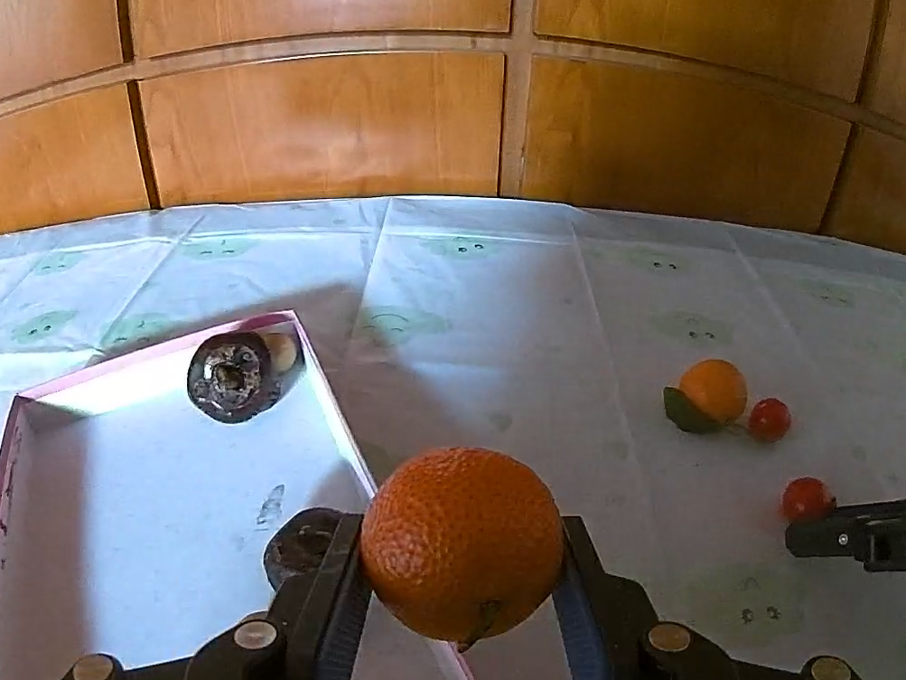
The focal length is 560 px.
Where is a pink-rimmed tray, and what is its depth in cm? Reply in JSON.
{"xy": [135, 513], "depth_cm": 23.2}
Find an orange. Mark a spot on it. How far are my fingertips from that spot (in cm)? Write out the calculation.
Where the fingertips would meet: pixel (457, 526), depth ≈ 13.1 cm
Orange: pixel (461, 542), depth ≈ 9.3 cm
Forward = object depth - fingertip depth = 9.3 - 13.1 = -3.8 cm
Right of the fingertips ≈ 0.1 cm
Down from the fingertips ≈ -0.7 cm
Straight-line distance = √(forward² + right² + down²) = √((-3.8)² + 0.1² + (-0.7)²) = 3.9 cm
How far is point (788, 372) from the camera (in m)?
0.344
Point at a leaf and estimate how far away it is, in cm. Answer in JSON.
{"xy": [681, 410], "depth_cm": 29.4}
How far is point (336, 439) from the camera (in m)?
0.270
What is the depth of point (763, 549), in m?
0.237
